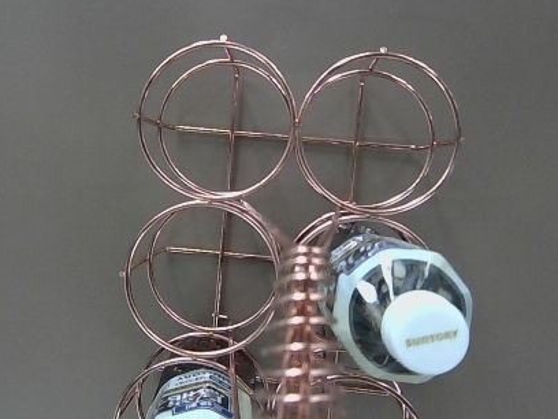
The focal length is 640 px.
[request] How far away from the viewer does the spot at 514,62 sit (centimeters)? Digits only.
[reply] 45.4
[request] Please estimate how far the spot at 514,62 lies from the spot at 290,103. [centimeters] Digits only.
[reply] 15.9
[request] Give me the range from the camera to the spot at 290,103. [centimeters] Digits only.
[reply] 45.4
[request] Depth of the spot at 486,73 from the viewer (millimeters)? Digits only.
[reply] 455
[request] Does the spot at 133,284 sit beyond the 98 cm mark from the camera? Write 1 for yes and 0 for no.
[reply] 0
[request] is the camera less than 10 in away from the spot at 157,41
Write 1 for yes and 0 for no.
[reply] 0
